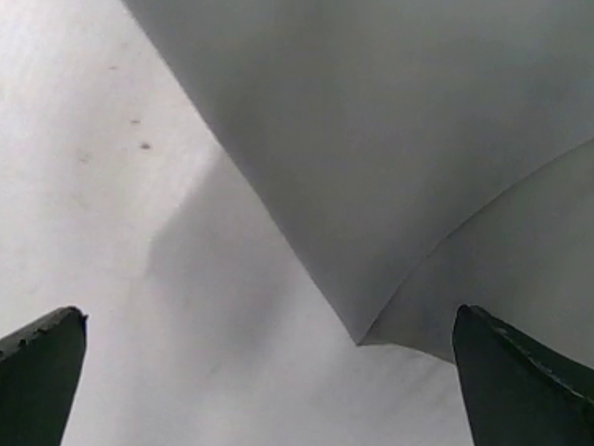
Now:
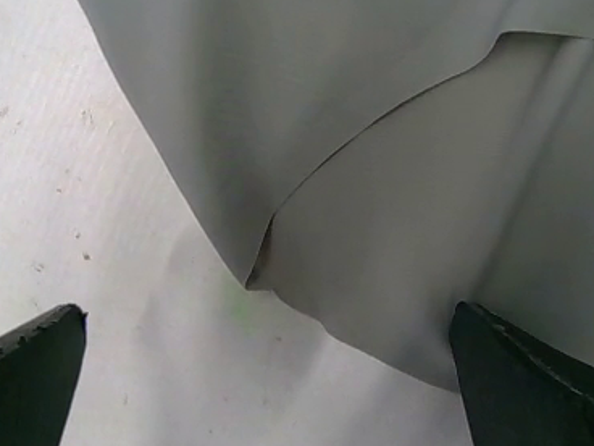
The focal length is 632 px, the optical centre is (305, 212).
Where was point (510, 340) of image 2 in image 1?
on the gripper
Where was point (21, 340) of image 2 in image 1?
on the gripper
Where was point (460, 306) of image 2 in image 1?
on the gripper
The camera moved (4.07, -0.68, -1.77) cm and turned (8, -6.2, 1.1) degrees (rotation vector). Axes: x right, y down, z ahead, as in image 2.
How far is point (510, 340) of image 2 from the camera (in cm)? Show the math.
Match in image 1: it moves with the camera, so can't triangulate
Depth ≈ 11.7 cm
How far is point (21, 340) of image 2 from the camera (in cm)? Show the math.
Match in image 1: it moves with the camera, so can't triangulate
Depth ≈ 11.6 cm
